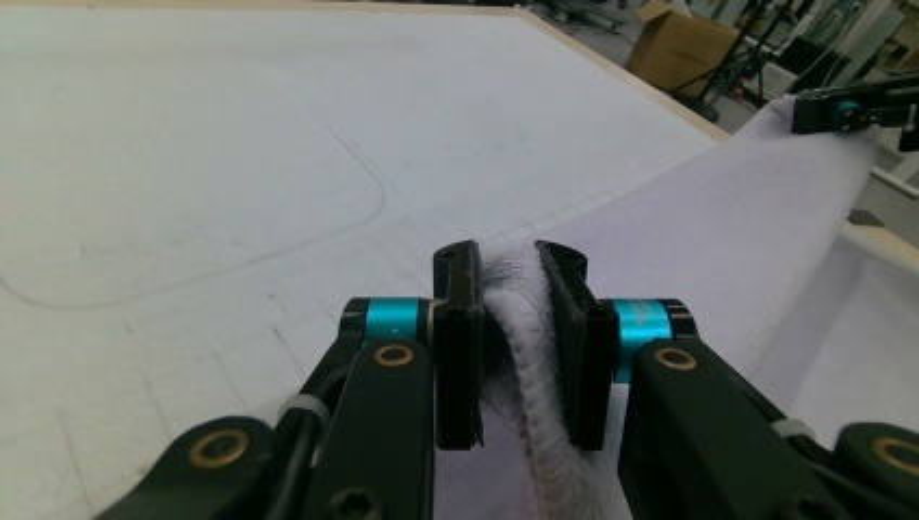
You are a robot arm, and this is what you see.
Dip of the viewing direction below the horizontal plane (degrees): 42 degrees
